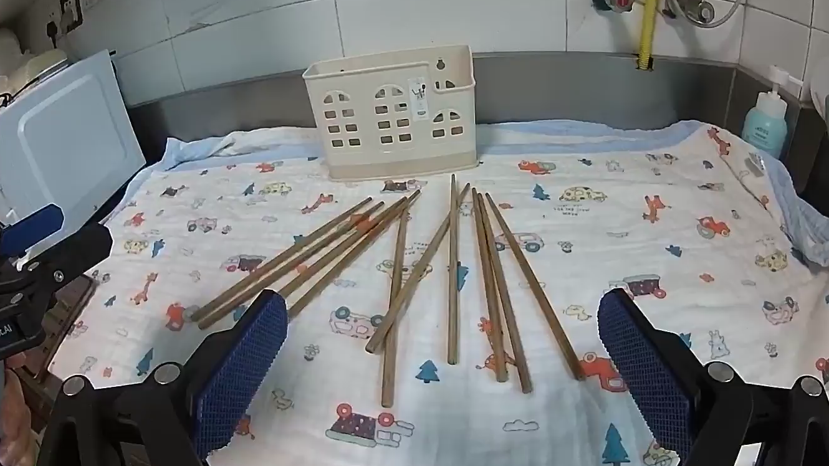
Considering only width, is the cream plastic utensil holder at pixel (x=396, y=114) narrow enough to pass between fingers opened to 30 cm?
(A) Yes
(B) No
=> A
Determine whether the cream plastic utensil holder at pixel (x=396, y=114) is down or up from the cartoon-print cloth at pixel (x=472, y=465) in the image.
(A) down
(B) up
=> B
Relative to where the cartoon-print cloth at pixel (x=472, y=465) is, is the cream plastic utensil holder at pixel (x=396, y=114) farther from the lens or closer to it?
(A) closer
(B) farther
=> B
